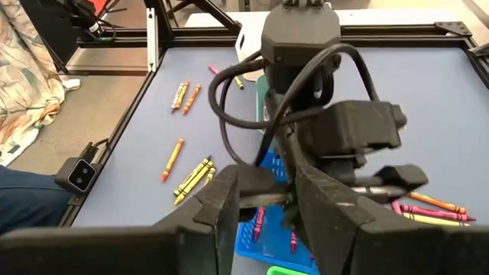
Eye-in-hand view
(1) Is the yellow crayon at column 195, row 179 on the left or right of the gripper as seen in the photo?
Solution: Left, I think.
(2) Shift needed to aim at the pink crayon at column 442, row 214, excluding any forward motion in centimetres?
Solution: The offset is 26.5 cm right and 16.5 cm down.
(3) Straight-line distance, gripper fingertips to the blue tray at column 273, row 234 in centimetres?
Solution: The fingertips are 27.1 cm from the blue tray.
